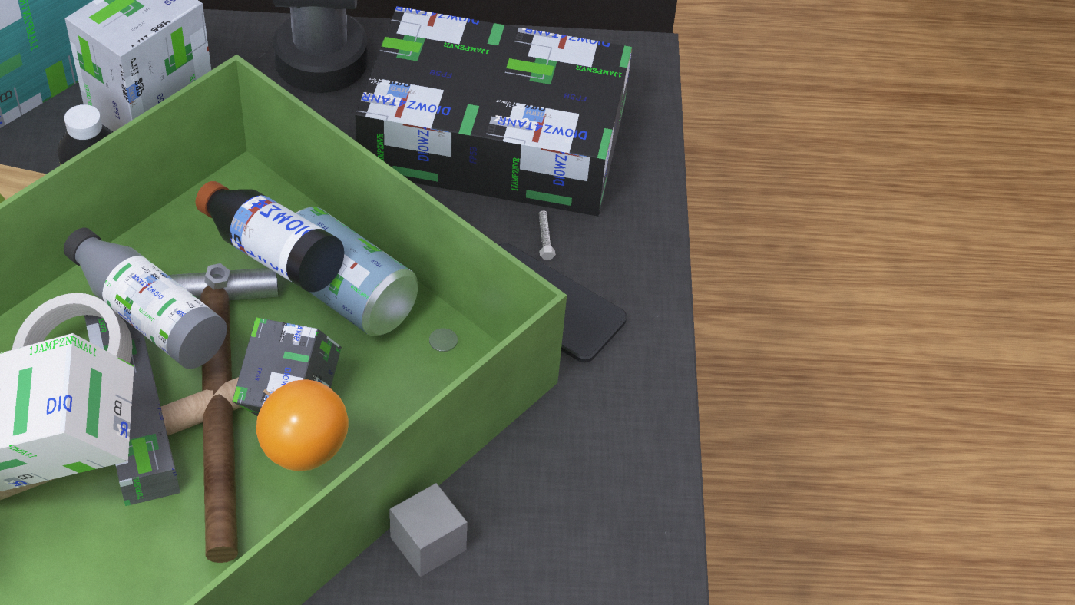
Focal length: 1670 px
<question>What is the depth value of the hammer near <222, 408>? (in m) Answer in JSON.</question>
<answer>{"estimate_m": 1.38}</answer>
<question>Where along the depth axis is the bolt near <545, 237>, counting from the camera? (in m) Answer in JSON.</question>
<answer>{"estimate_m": 1.54}</answer>
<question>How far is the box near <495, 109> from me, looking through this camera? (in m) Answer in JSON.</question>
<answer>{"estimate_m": 1.55}</answer>
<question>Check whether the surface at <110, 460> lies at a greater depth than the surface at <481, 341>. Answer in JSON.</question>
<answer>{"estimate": false}</answer>
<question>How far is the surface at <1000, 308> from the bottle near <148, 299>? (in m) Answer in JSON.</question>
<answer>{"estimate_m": 1.37}</answer>
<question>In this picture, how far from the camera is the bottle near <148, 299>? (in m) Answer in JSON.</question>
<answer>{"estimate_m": 1.35}</answer>
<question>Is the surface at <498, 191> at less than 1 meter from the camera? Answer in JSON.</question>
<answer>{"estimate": false}</answer>
